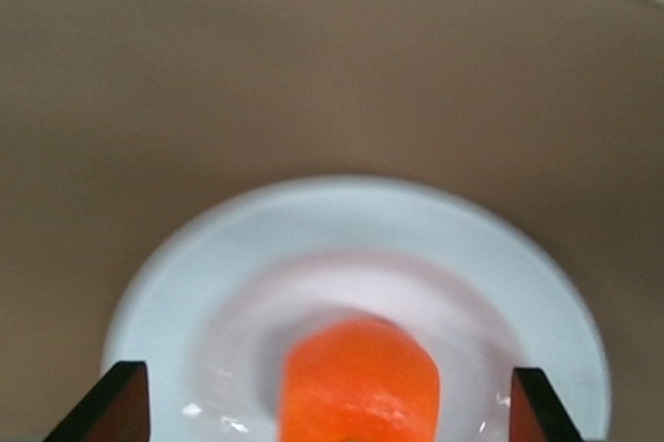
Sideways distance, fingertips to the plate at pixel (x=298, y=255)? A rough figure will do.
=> left by 0.02m
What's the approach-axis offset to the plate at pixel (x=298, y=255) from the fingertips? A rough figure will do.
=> 0.11m
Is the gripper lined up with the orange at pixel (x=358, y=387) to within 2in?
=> yes
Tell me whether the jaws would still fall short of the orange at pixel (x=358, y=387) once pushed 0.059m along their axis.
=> yes
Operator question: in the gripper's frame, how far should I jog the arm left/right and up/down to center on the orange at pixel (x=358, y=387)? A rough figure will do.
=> right by 0.01m, then down by 0.04m
